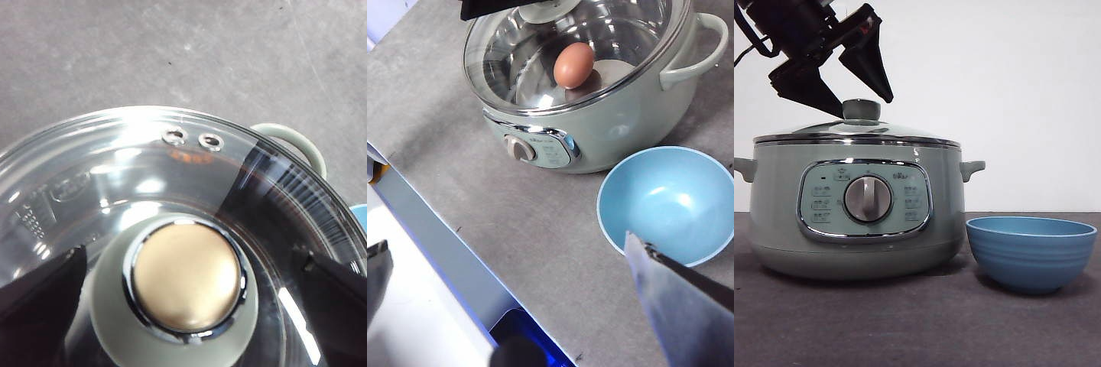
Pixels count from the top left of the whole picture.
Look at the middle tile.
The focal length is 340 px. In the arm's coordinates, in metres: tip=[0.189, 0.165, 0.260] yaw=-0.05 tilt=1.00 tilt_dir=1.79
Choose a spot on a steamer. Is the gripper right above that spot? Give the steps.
Steamer: at (605, 131)
Going straight down, the gripper lands at: (608, 343)
Offset right in the picture ≈ 0.037 m
Offset up in the picture ≈ 0.169 m
Picture right, in the arm's axes = (cos(yaw), sin(yaw)) = (cos(-0.05), sin(-0.05)) = (0.999, -0.050)
Picture up, in the arm's axes = (-sin(yaw), cos(yaw)) = (0.050, 0.999)
Move = offset right * picture right + offset up * picture up = 0.037 * (0.999, -0.050) + 0.169 * (0.050, 0.999) = (0.045, 0.167) m
Goal = tip + move = (0.189, 0.165) + (0.045, 0.167) = (0.234, 0.332) m
Length of the move = sqrt(0.045^2 + 0.167^2) = 0.173 m
Lined up (within 0.02 m)? 0.173 >= 0.02, so no
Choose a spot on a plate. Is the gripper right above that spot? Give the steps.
Plate: at (671, 203)
Going straight down, the gripper lands at: (608, 343)
Offset right in the picture ≈ 0.084 m
Offset up in the picture ≈ 0.124 m
Picture right, in the arm's axes = (cos(yaw), sin(yaw)) = (cos(-0.05), sin(-0.05)) = (0.999, -0.050)
Picture up, in the arm's axes = (-sin(yaw), cos(yaw)) = (0.050, 0.999)
Move = offset right * picture right + offset up * picture up = 0.084 * (0.999, -0.050) + 0.124 * (0.050, 0.999) = (0.090, 0.120) m
Goal = tip + move = (0.189, 0.165) + (0.090, 0.120) = (0.279, 0.285) m
Length of the move = sqrt(0.090^2 + 0.120^2) = 0.150 m
Lined up (within 0.02 m)? 0.150 >= 0.02, so no
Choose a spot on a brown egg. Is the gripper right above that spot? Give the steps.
Brown egg: at (574, 65)
Going straight down, the gripper lands at: (608, 343)
Offset right in the picture ≈ 0.015 m, ignoring height (the point only appears left of the landing spot because of the viewpoint)
Offset up in the picture ≈ 0.277 m
Picture right, in the arm's axes = (cos(yaw), sin(yaw)) = (cos(-0.05), sin(-0.05)) = (0.999, -0.050)
Picture up, in the arm's axes = (-sin(yaw), cos(yaw)) = (0.050, 0.999)
Move = offset right * picture right + offset up * picture up = 0.015 * (0.999, -0.050) + 0.277 * (0.050, 0.999) = (0.029, 0.276) m
Goal = tip + move = (0.189, 0.165) + (0.029, 0.276) = (0.218, 0.441) m
Length of the move = sqrt(0.029^2 + 0.276^2) = 0.278 m
Lined up (within 0.02 m)? 0.278 >= 0.02, so no
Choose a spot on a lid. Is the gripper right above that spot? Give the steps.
Lid: at (515, 53)
Going straight down, the gripper lands at: (608, 343)
Offset right in the picture ≈ -0.058 m
Offset up in the picture ≈ 0.337 m
Picture right, in the arm's axes = (cos(yaw), sin(yaw)) = (cos(-0.05), sin(-0.05)) = (0.999, -0.050)
Picture up, in the arm's axes = (-sin(yaw), cos(yaw)) = (0.050, 0.999)
Move = offset right * picture right + offset up * picture up = -0.058 * (0.999, -0.050) + 0.337 * (0.050, 0.999) = (-0.041, 0.340) m
Goal = tip + move = (0.189, 0.165) + (-0.041, 0.340) = (0.148, 0.505) m
Length of the move = sqrt((-0.041)^2 + 0.340^2) = 0.342 m
Lined up (within 0.02 m)? 0.342 >= 0.02, so no
